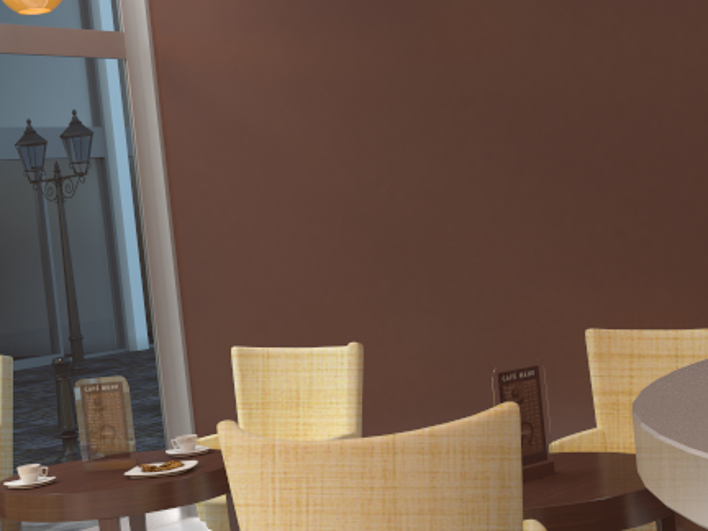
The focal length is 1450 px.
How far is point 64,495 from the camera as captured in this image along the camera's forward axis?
15.7 ft

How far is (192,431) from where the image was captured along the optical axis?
25.8 ft

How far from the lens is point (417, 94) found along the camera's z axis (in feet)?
22.3

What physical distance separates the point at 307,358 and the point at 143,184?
2.18 m

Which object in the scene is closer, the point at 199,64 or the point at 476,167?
the point at 476,167

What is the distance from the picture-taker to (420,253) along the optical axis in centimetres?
684

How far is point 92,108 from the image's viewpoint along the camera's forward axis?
24.9 feet

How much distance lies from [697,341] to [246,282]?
10.2 feet

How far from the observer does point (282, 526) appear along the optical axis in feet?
10.6

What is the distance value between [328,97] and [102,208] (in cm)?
138

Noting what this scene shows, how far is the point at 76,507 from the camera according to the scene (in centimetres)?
476

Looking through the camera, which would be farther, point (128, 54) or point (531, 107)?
point (128, 54)

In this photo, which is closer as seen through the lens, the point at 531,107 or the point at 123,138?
the point at 531,107

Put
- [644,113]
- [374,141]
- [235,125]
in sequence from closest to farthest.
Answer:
[644,113], [374,141], [235,125]

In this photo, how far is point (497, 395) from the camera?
13.4 feet

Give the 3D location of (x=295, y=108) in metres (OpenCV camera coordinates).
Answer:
(-0.29, -0.78, 7.26)

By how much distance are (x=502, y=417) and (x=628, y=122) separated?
10.2 feet

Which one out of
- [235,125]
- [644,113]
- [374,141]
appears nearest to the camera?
[644,113]

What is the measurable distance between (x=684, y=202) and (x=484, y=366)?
4.24 feet

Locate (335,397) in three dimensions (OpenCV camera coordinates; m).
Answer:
(-0.08, 0.54, 5.91)

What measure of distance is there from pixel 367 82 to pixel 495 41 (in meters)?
0.76

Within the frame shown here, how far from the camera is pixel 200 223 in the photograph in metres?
7.73

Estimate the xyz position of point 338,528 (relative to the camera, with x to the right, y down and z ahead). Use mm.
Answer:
(-34, 573, 3151)
